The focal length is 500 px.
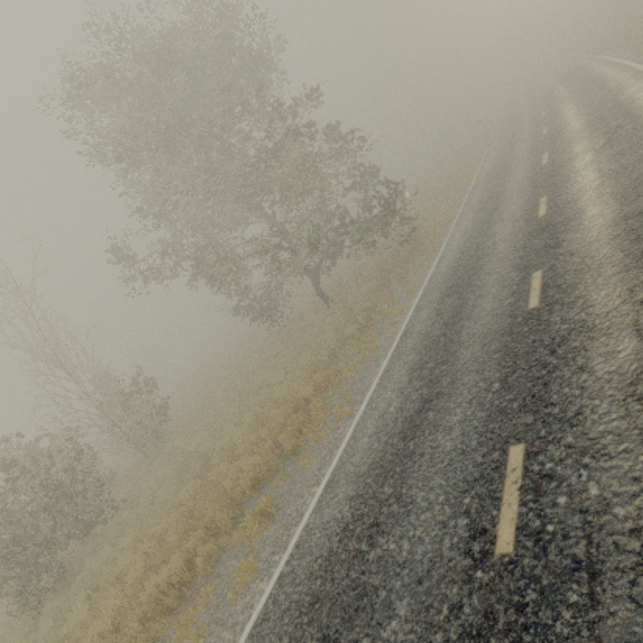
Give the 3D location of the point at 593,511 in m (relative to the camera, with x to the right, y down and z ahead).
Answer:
(2.28, 1.63, 4.37)

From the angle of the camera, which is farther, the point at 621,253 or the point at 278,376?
the point at 278,376

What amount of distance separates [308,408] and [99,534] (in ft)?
32.7

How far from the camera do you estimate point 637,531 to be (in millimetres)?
3970

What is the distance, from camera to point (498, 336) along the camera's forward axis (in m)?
8.54

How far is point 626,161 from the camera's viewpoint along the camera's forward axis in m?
12.0

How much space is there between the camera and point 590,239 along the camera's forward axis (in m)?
9.47

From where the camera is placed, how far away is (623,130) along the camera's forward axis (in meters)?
14.5

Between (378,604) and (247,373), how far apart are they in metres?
18.6

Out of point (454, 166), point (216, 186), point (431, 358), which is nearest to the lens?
point (431, 358)

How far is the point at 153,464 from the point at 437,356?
53.0 ft

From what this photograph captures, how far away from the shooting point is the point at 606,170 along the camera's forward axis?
12334 millimetres

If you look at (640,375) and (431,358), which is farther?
(431,358)

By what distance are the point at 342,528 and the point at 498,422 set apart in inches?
98.2

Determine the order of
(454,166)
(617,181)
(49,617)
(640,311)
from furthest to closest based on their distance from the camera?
1. (454,166)
2. (49,617)
3. (617,181)
4. (640,311)

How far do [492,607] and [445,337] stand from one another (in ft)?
21.1

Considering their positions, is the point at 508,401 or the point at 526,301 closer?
the point at 508,401

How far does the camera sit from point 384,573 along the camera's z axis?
534 cm

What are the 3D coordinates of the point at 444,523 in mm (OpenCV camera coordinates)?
(1303, 2208, 5420)

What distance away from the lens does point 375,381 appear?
1100 cm

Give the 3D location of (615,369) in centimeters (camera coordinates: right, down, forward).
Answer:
(323, 56, 585)

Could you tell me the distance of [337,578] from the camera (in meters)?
5.83

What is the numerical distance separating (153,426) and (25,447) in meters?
6.06
